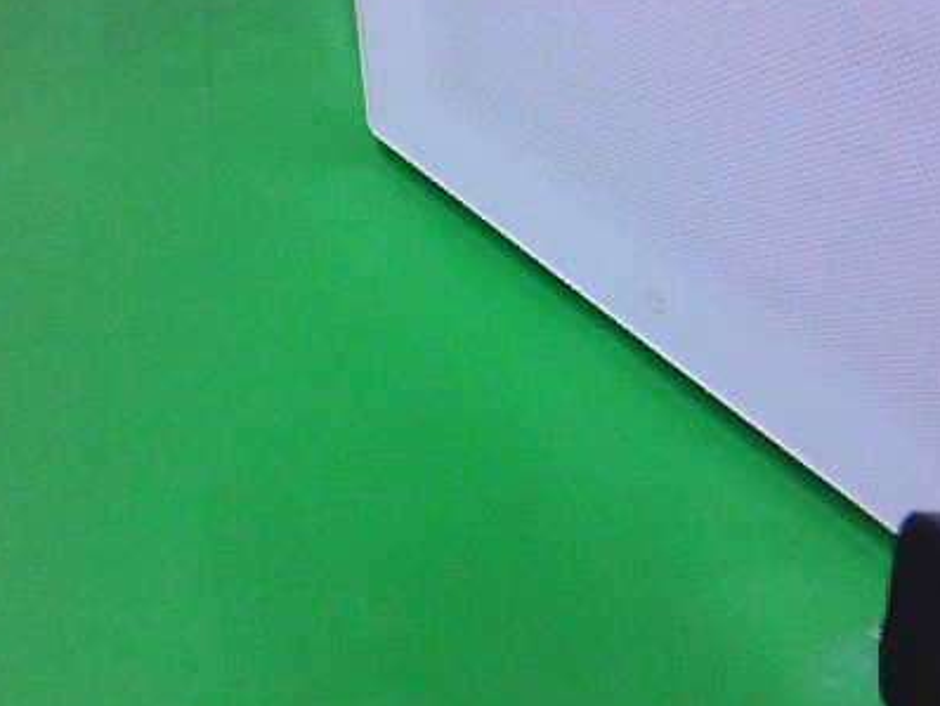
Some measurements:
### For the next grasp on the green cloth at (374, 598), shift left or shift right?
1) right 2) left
2

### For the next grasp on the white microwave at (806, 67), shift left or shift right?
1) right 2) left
1

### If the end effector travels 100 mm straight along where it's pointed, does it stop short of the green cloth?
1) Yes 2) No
1

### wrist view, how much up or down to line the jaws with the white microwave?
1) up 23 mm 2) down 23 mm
1

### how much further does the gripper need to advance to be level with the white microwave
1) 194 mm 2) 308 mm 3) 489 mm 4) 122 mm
1

